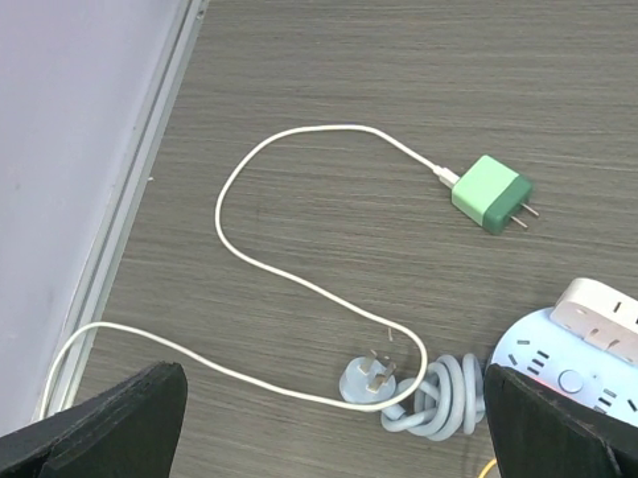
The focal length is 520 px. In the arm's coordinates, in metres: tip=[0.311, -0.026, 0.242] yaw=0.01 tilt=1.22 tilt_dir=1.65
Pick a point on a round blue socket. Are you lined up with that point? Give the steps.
Round blue socket: at (576, 380)
Going straight down, the gripper lands at: (395, 447)
Error right in the picture: about 0.116 m
Error up in the picture: about 0.035 m
Picture right, in the arm's axes = (cos(yaw), sin(yaw)) = (cos(0.01), sin(0.01)) = (1.000, 0.010)
Picture up, in the arm's axes = (-sin(yaw), cos(yaw)) = (-0.010, 1.000)
Move = error right * picture right + error up * picture up = 0.116 * (1.000, 0.010) + 0.035 * (-0.010, 1.000) = (0.116, 0.036) m
Target = tip + move = (0.311, -0.026) + (0.116, 0.036) = (0.427, 0.010) m
Length of the move = sqrt(0.116^2 + 0.036^2) = 0.121 m
Lined up (within 0.02 m)? 0.121 >= 0.02, so no
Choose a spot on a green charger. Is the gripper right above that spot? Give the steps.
Green charger: at (490, 196)
Going straight down, the gripper lands at: (395, 447)
Error right in the picture: about 0.077 m
Error up in the picture: about 0.170 m
Picture right, in the arm's axes = (cos(yaw), sin(yaw)) = (cos(0.01), sin(0.01)) = (1.000, 0.010)
Picture up, in the arm's axes = (-sin(yaw), cos(yaw)) = (-0.010, 1.000)
Move = error right * picture right + error up * picture up = 0.077 * (1.000, 0.010) + 0.170 * (-0.010, 1.000) = (0.075, 0.171) m
Target = tip + move = (0.311, -0.026) + (0.075, 0.171) = (0.386, 0.145) m
Length of the move = sqrt(0.075^2 + 0.171^2) = 0.187 m
Lined up (within 0.02 m)? 0.187 >= 0.02, so no
